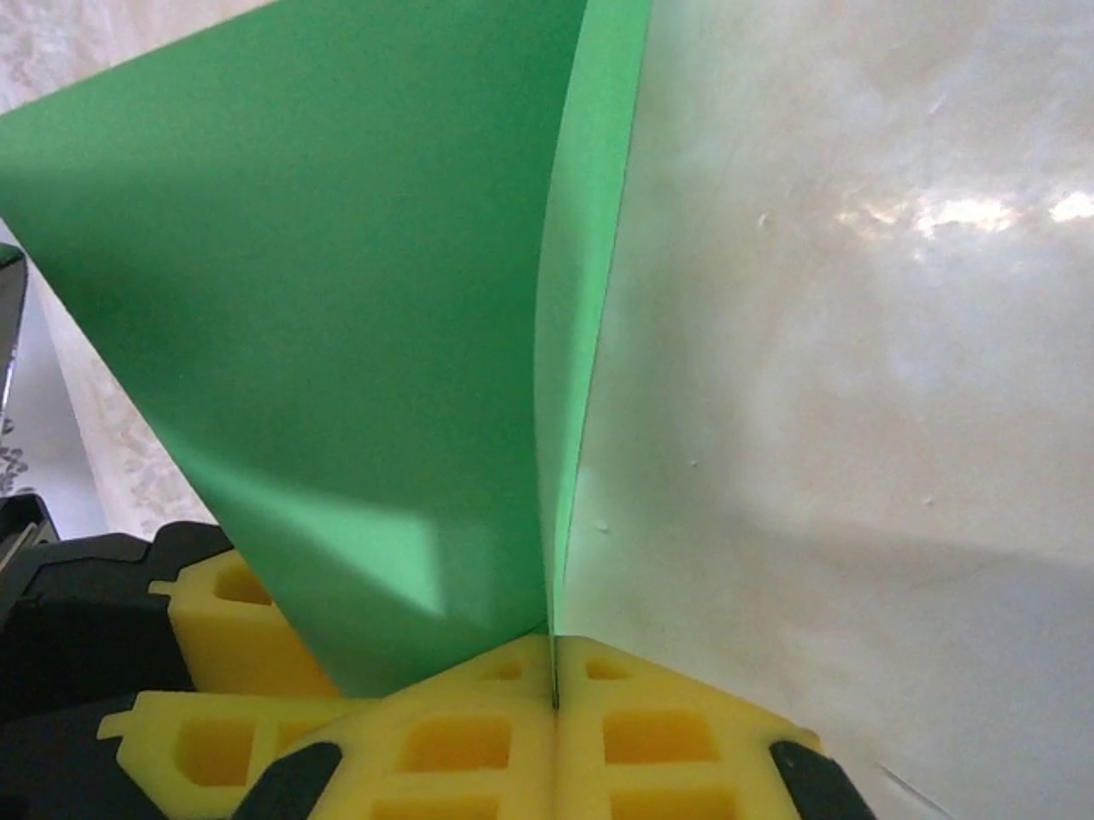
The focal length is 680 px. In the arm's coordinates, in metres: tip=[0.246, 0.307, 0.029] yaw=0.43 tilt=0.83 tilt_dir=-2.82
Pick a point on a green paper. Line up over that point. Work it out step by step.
Green paper: at (594, 137)
Spot straight below the gripper: (644, 610)
Gap right in the picture ≈ -0.008 m
Gap up in the picture ≈ 0.070 m
Picture right, in the arm's axes = (cos(yaw), sin(yaw)) = (cos(0.43), sin(0.43)) = (0.909, 0.417)
Picture up, in the arm's axes = (-sin(yaw), cos(yaw)) = (-0.417, 0.909)
Move = gap right · picture right + gap up · picture up = -0.008 · (0.909, 0.417) + 0.070 · (-0.417, 0.909) = (-0.036, 0.060) m
New position = tip + move = (0.246, 0.307) + (-0.036, 0.060) = (0.210, 0.367) m
Distance to move = √((-0.036)² + 0.060²) = 0.070 m
Lined up already (within 0.02 m)? 0.070 ≥ 0.02, so no
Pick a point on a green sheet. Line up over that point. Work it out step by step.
Green sheet: at (282, 212)
Spot straight below the gripper: (644, 610)
Gap right in the picture ≈ -0.033 m
Gap up in the picture ≈ 0.060 m
Picture right, in the arm's axes = (cos(yaw), sin(yaw)) = (cos(0.43), sin(0.43)) = (0.909, 0.417)
Picture up, in the arm's axes = (-sin(yaw), cos(yaw)) = (-0.417, 0.909)
Move = gap right · picture right + gap up · picture up = -0.033 · (0.909, 0.417) + 0.060 · (-0.417, 0.909) = (-0.055, 0.041) m
New position = tip + move = (0.246, 0.307) + (-0.055, 0.041) = (0.191, 0.348) m
Distance to move = √((-0.055)² + 0.041²) = 0.069 m
Lined up already (within 0.02 m)? 0.069 ≥ 0.02, so no
